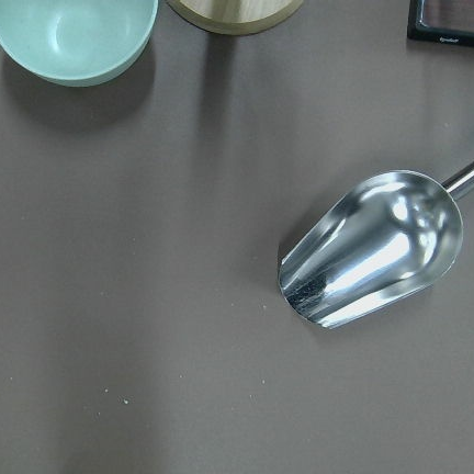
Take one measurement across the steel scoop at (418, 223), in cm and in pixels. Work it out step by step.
True size ≈ 9.2 cm
Edge pixels: (394, 171), (442, 276)
Size in the image = √((442 - 394)² + (276 - 171)²) = 115 px
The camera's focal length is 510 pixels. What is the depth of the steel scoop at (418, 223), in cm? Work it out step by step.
Distance = focal length · true size / size in the image = 510 · 9.2 / 115 = 40.8 cm
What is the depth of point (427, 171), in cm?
44.4
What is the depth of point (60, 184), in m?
0.447
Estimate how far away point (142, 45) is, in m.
0.398
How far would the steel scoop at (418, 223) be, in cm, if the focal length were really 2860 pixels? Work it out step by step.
Distance = focal length · true size / size in the image = 2860 · 9.2 / 115 = 228.8 cm
